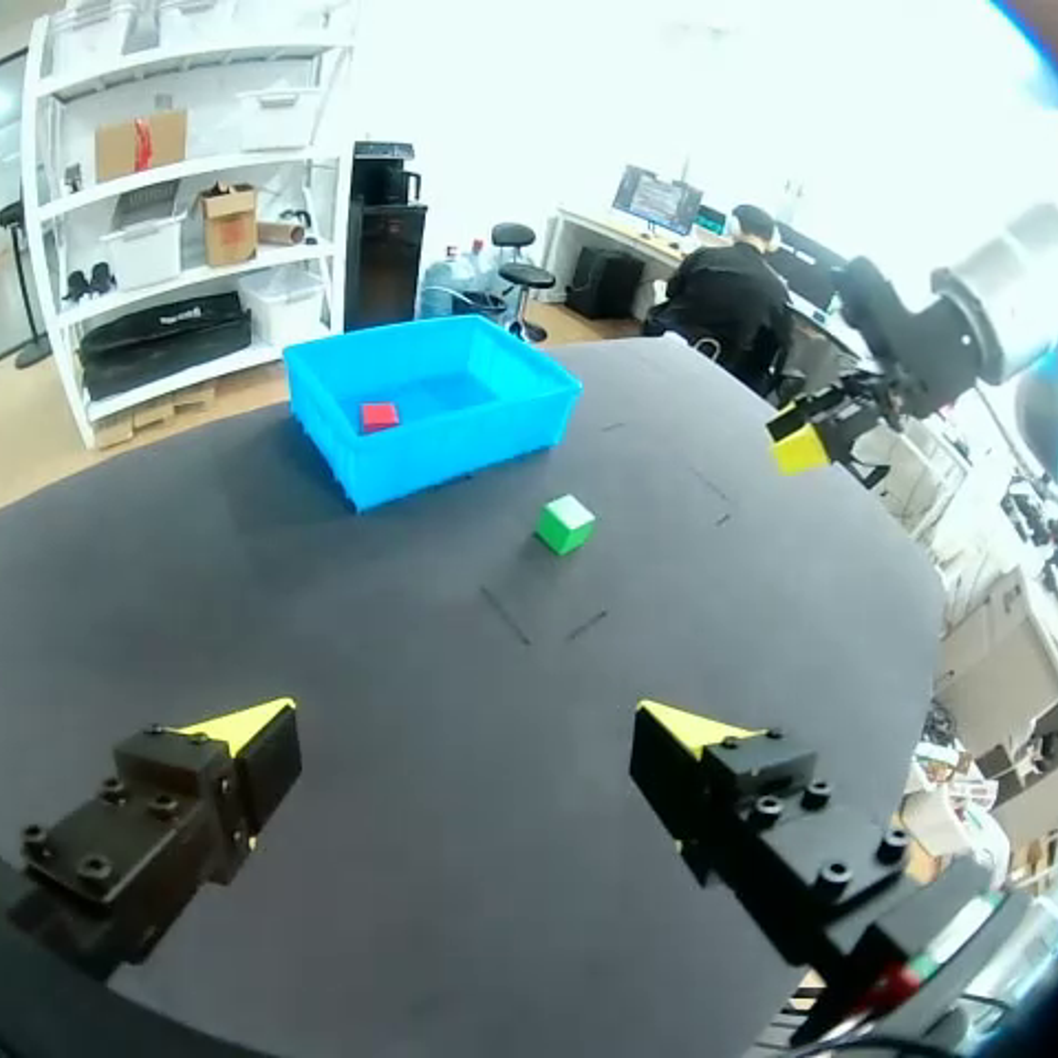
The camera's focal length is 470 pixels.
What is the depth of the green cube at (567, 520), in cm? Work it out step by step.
Real span ≈ 4.2 cm
Endpoints: (544, 544), (583, 505)
Apparent span = √((583 - 544)² + (544 - 505)²) = 55 px
Distance = focal length × real span / apparent span = 470 × 4.2 / 55 = 35.9 cm
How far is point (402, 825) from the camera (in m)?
0.210
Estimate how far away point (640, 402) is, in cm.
55.0
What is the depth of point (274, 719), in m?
0.097
